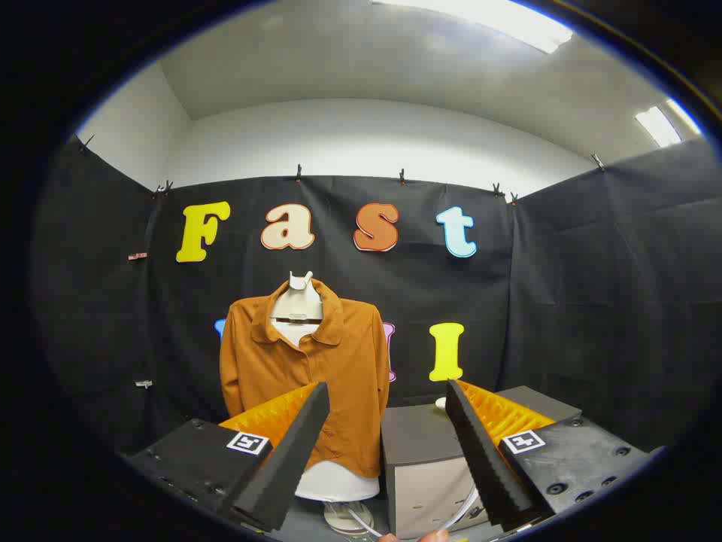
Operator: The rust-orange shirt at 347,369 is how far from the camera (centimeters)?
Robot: 54.5 cm
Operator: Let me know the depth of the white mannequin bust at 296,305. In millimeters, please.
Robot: 591 mm
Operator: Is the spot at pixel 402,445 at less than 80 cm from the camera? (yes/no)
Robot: yes
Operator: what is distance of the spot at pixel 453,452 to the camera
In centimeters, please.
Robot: 35.7 cm
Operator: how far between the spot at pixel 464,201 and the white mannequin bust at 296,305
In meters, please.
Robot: 0.997 m
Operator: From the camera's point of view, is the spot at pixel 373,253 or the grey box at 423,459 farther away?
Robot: the spot at pixel 373,253
